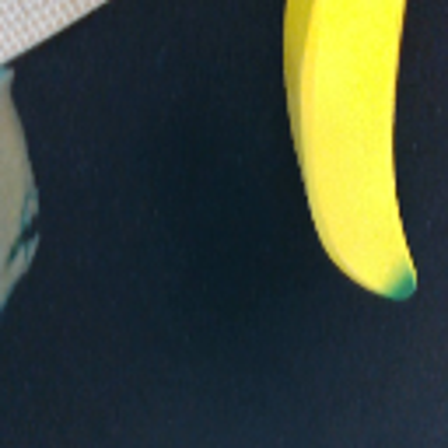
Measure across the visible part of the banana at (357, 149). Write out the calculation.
True span ≈ 2.0 cm
Edges: (298, 152), (392, 148)
Span in the image = √((392 − 298)² + (152 − 148)²) = 94 px
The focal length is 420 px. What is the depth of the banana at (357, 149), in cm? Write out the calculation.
Depth = focal length × true span / span in the image = 420 × 2.0 / 94 = 8.9 cm
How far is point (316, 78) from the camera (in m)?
0.09
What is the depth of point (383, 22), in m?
0.08
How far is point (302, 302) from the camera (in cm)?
13.4
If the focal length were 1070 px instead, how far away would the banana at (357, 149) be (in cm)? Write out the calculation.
Depth = focal length × true span / span in the image = 1070 × 2.0 / 94 = 22.8 cm
